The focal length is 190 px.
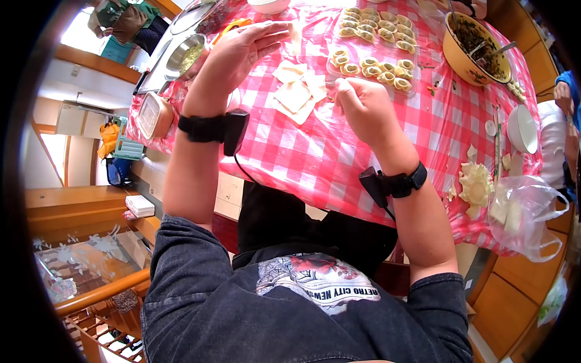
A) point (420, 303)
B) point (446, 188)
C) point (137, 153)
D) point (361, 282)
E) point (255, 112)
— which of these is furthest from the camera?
point (137, 153)

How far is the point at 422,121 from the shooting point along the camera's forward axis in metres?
0.312

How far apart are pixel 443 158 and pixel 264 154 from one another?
372mm

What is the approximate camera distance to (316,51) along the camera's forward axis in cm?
34.6

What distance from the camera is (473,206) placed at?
0.898 feet

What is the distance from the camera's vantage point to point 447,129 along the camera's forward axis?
0.302m

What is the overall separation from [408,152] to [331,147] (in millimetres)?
150

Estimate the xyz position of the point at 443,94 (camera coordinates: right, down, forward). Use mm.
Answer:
(296, -190, 299)

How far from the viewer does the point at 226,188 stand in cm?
115.9

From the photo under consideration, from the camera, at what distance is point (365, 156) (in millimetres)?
336

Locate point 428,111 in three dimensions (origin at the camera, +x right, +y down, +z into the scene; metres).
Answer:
(0.247, -0.144, 0.308)

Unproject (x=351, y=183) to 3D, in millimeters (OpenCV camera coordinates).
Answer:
(79, 6, 344)

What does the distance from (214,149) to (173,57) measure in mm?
425

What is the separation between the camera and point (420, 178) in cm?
23.9

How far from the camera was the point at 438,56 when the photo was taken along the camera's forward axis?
0.292 metres

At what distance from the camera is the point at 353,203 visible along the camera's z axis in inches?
13.54

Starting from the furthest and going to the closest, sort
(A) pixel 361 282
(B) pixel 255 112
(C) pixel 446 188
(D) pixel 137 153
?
1. (D) pixel 137 153
2. (B) pixel 255 112
3. (C) pixel 446 188
4. (A) pixel 361 282

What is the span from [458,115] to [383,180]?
258 mm

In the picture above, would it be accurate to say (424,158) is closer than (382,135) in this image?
No

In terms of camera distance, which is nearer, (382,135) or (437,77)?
(382,135)

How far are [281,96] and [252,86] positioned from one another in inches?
3.27

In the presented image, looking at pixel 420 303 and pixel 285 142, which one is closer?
pixel 420 303

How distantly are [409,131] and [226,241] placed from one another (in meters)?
0.719
